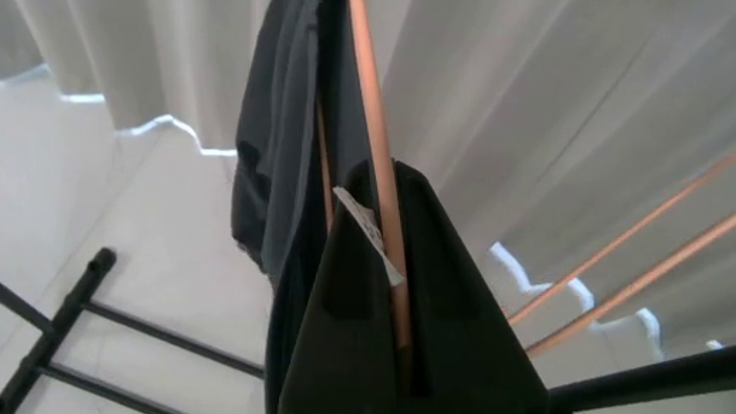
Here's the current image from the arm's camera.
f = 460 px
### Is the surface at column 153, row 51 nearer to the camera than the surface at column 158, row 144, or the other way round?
surface at column 153, row 51

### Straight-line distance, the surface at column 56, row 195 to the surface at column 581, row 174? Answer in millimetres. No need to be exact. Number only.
1203

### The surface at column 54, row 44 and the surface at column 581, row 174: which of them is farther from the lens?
surface at column 54, row 44

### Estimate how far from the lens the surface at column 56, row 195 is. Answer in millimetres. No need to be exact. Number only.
1099

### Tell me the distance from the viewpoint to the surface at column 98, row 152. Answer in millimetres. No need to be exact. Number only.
1177

